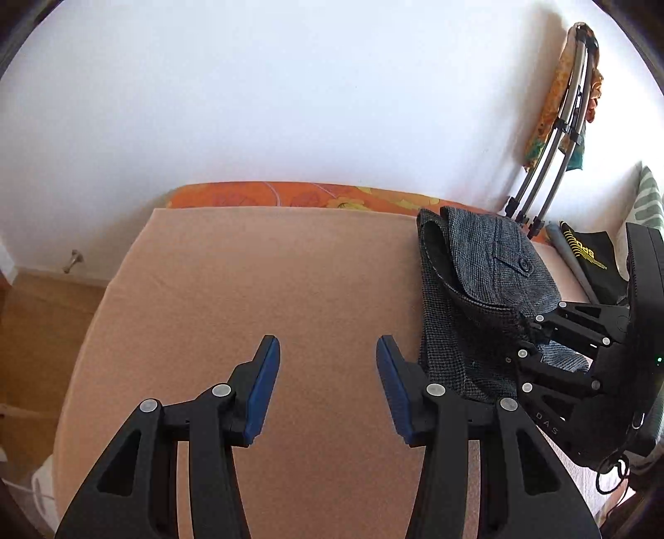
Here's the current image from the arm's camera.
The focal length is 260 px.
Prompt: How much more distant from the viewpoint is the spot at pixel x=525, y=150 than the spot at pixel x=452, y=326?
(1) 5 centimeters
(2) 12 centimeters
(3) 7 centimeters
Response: (2) 12 centimeters

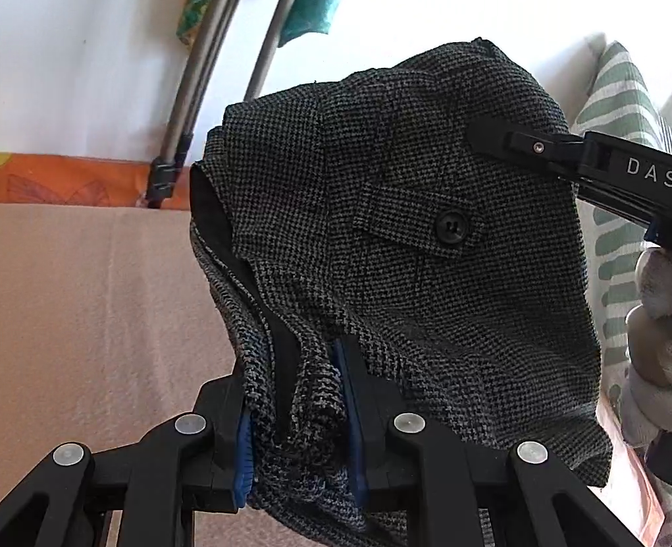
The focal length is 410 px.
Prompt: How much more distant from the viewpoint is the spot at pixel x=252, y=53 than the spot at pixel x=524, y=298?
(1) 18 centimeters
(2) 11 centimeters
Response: (1) 18 centimeters

